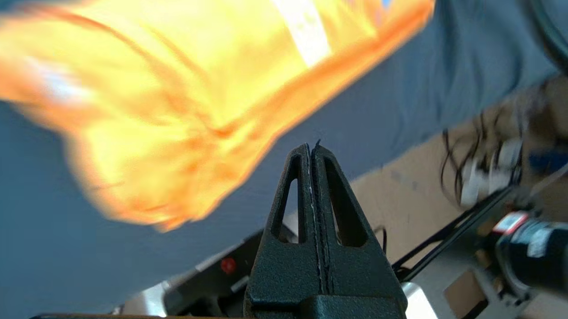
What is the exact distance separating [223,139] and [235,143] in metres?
0.011

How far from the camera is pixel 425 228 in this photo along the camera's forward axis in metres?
1.023

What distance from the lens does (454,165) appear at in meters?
1.087

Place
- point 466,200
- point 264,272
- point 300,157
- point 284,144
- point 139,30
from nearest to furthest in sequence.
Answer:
point 264,272, point 300,157, point 139,30, point 284,144, point 466,200

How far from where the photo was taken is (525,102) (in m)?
1.138

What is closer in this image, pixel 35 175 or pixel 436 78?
pixel 35 175

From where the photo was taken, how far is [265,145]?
9.83 inches

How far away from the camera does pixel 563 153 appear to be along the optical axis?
96.1 cm

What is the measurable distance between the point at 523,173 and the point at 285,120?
3.767 ft

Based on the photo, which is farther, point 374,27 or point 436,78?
point 436,78

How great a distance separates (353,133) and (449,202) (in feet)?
3.168

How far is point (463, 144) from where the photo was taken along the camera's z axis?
111.1 cm

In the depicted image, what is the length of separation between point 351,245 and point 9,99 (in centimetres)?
23.4

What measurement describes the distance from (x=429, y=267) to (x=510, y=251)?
106 millimetres

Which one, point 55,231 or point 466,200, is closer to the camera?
point 55,231

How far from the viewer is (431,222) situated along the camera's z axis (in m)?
1.035

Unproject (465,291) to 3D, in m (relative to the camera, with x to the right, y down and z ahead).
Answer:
(0.228, 0.166, 0.359)

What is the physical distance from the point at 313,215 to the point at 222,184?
0.520 ft

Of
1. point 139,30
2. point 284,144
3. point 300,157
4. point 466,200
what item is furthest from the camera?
point 466,200

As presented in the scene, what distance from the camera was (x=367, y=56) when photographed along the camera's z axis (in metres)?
0.251

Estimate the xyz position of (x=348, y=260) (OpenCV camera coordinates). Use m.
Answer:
(0.017, 0.027, 0.077)

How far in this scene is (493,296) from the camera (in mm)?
369

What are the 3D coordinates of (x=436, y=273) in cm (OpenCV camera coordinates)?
(18.2, 13.8, 34.5)
